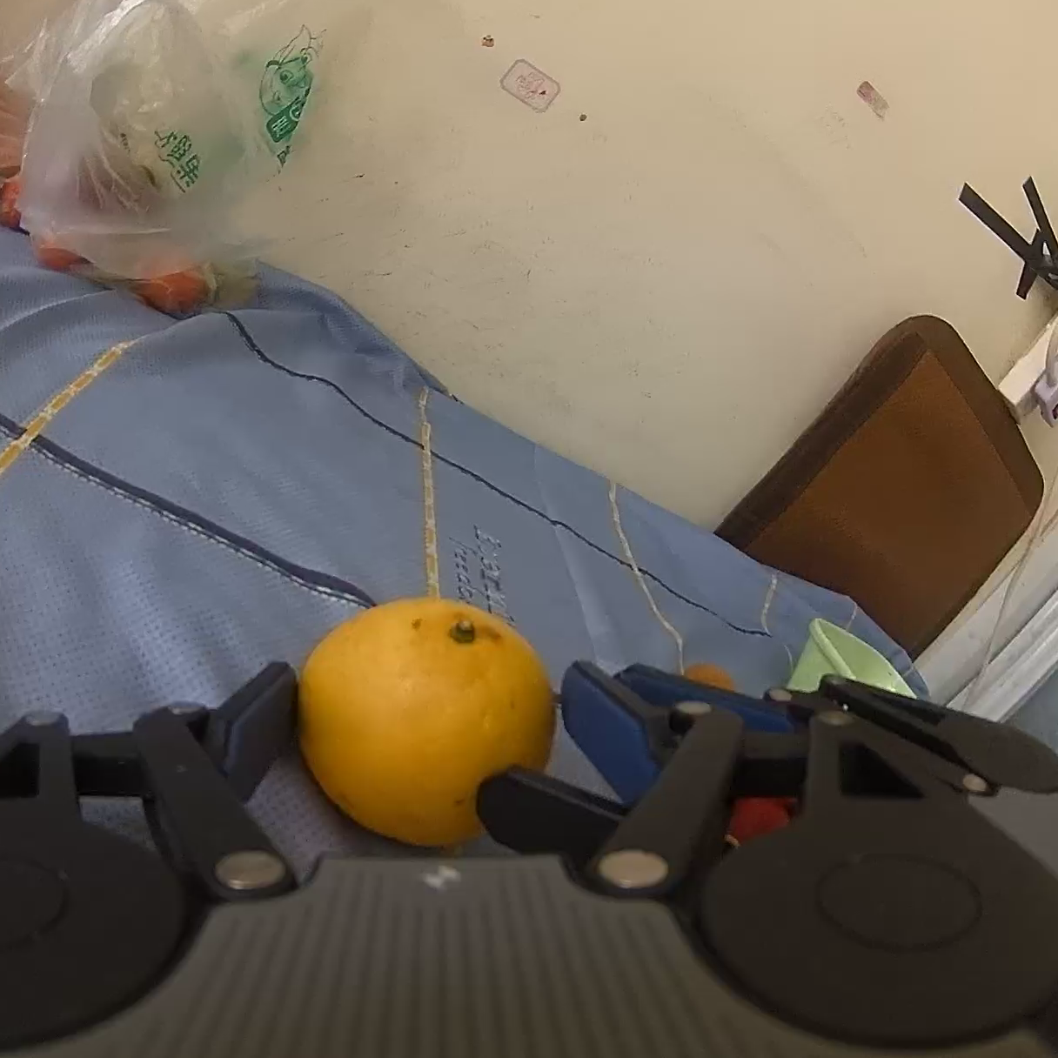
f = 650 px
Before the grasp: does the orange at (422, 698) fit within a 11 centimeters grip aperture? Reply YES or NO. YES
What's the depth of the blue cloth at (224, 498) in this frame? approx. 21.3 centimeters
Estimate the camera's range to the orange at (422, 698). approx. 13.0 centimeters
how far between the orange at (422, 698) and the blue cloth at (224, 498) approx. 11.7 centimeters
